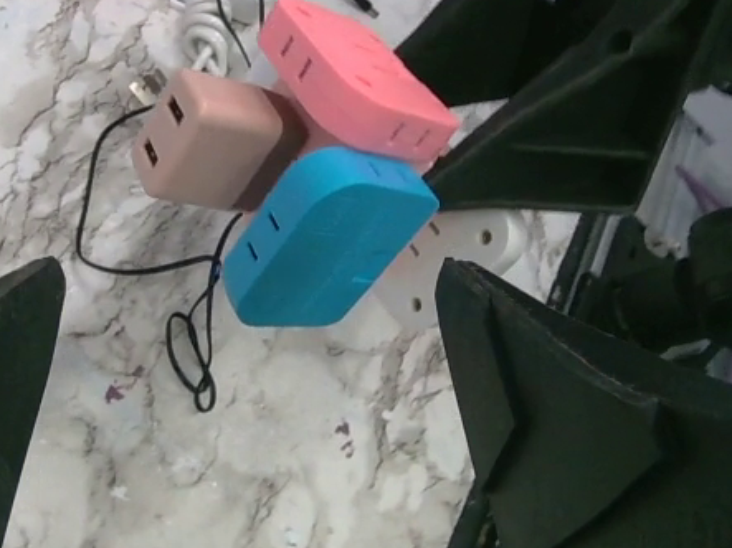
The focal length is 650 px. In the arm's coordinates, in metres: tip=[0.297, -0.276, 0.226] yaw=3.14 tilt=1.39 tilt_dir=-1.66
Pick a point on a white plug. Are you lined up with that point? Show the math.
White plug: at (488, 236)
Going straight down, the gripper lands at: (93, 419)
Gap right in the image: about 0.111 m
Gap up in the image: about 0.047 m
Image right, in the arm's axes = (cos(yaw), sin(yaw)) = (cos(3.14), sin(3.14)) = (-1.000, 0.002)
Image up, in the arm's axes = (-sin(yaw), cos(yaw)) = (-0.002, -1.000)
Move = gap right * image right + gap up * image up = 0.111 * (-1.000, 0.002) + 0.047 * (-0.002, -1.000) = (-0.111, -0.047) m
New position = tip + move = (0.297, -0.276) + (-0.111, -0.047) = (0.186, -0.323) m
Length of the move = sqrt((-0.111)^2 + (-0.047)^2) = 0.121 m
Lined up (within 0.02 m)? 0.121 >= 0.02, so no
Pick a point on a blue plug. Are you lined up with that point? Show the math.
Blue plug: at (346, 210)
Going straight down, the gripper lands at: (93, 419)
Gap right in the image: about 0.035 m
Gap up in the image: about 0.031 m
Image right, in the arm's axes = (cos(yaw), sin(yaw)) = (cos(3.14), sin(3.14)) = (-1.000, 0.002)
Image up, in the arm's axes = (-sin(yaw), cos(yaw)) = (-0.002, -1.000)
Move = gap right * image right + gap up * image up = 0.035 * (-1.000, 0.002) + 0.031 * (-0.002, -1.000) = (-0.035, -0.031) m
New position = tip + move = (0.297, -0.276) + (-0.035, -0.031) = (0.262, -0.307) m
Length of the move = sqrt((-0.035)^2 + (-0.031)^2) = 0.047 m
Lined up (within 0.02 m)? 0.047 >= 0.02, so no
